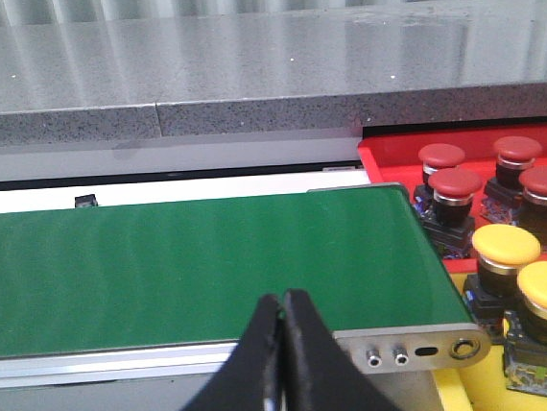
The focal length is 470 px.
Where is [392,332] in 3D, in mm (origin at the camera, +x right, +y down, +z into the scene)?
(60, 64, 240)

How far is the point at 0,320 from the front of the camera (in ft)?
0.891

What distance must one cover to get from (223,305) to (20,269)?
14.3 centimetres

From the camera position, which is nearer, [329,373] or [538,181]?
[329,373]

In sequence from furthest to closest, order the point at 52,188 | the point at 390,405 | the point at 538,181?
the point at 52,188, the point at 538,181, the point at 390,405

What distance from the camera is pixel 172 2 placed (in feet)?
3.481

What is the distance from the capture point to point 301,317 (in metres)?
0.098

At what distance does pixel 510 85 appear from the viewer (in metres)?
0.490

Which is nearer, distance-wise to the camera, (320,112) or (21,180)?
(320,112)

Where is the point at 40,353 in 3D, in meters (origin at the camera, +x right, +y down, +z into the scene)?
(-0.120, 0.076, 0.248)

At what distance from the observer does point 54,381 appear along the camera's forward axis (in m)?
0.250

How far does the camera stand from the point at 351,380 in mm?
76

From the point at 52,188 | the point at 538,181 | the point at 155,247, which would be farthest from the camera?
the point at 52,188

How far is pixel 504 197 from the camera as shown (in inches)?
16.25

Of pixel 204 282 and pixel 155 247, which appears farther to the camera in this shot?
pixel 155 247

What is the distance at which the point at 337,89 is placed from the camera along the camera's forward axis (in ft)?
1.672

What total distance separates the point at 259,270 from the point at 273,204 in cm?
7.9

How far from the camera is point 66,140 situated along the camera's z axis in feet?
1.713

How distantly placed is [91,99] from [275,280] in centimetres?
35.8

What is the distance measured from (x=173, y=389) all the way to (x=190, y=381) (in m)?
0.011

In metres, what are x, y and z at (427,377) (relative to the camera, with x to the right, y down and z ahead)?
(0.097, 0.108, 0.300)

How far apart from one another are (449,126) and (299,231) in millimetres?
290

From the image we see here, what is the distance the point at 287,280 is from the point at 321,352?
200 millimetres
